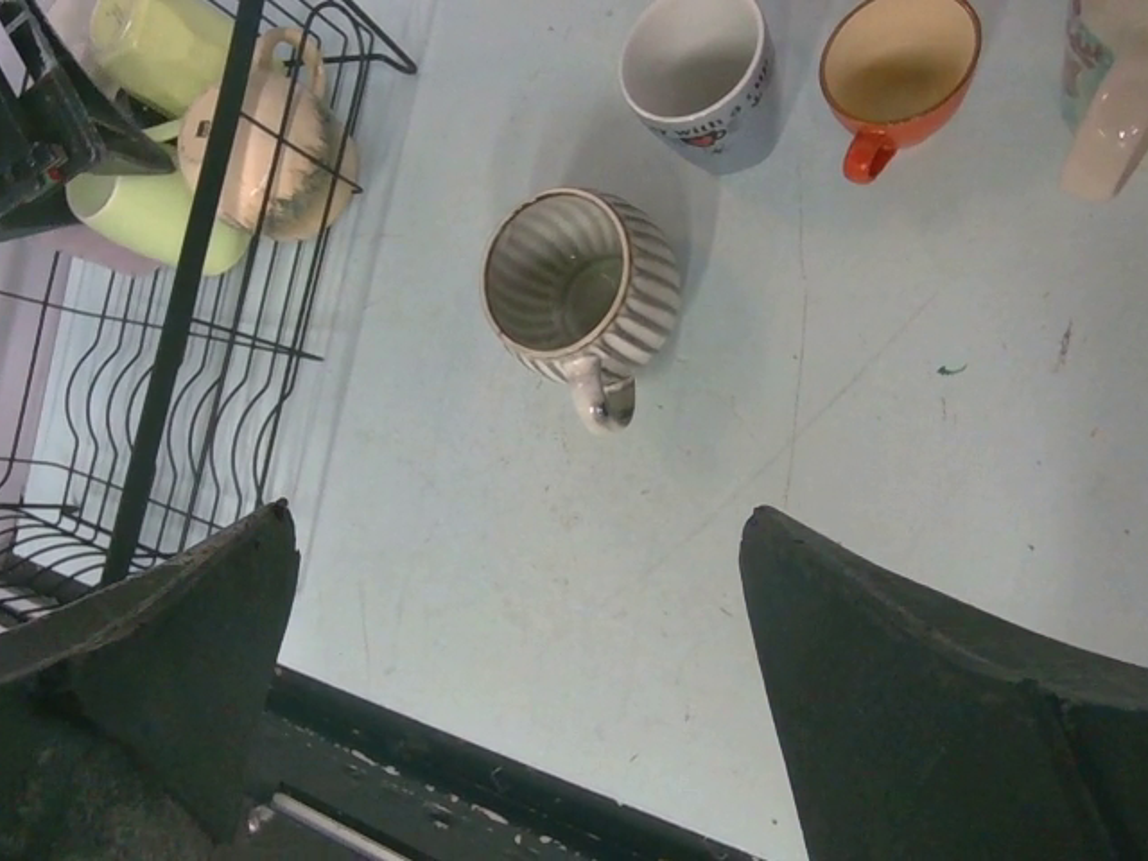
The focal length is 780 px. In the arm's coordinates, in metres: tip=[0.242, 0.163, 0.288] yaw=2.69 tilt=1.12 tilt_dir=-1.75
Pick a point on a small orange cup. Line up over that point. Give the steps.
Small orange cup: at (906, 43)
Where the gripper would land: (794, 538)
Error right in the picture ~ 0.071 m
Error up in the picture ~ 0.222 m
Picture right, in the arm's axes = (cos(yaw), sin(yaw)) = (cos(2.69), sin(2.69)) = (-0.900, 0.436)
Picture up, in the arm's axes = (-sin(yaw), cos(yaw)) = (-0.436, -0.900)
Move = error right * picture right + error up * picture up = 0.071 * (-0.900, 0.436) + 0.222 * (-0.436, -0.900) = (-0.161, -0.169) m
New position = tip + move = (0.242, 0.163) + (-0.161, -0.169) = (0.081, -0.006) m
Distance to move = sqrt((-0.161)**2 + (-0.169)**2) = 0.233 m
Lined up before moving (within 0.02 m)? 0.233 >= 0.02, so no
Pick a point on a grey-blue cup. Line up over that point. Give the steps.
Grey-blue cup: at (695, 63)
Where the gripper would land: (794, 538)
Error right in the picture ~ -0.022 m
Error up in the picture ~ 0.231 m
Picture right, in the arm's axes = (cos(yaw), sin(yaw)) = (cos(2.69), sin(2.69)) = (-0.900, 0.436)
Picture up, in the arm's axes = (-sin(yaw), cos(yaw)) = (-0.436, -0.900)
Move = error right * picture right + error up * picture up = -0.022 * (-0.900, 0.436) + 0.231 * (-0.436, -0.900) = (-0.081, -0.217) m
New position = tip + move = (0.242, 0.163) + (-0.081, -0.217) = (0.161, -0.054) m
Distance to move = sqrt((-0.081)**2 + (-0.217)**2) = 0.232 m
Lined up before moving (within 0.02 m)? 0.232 >= 0.02, so no
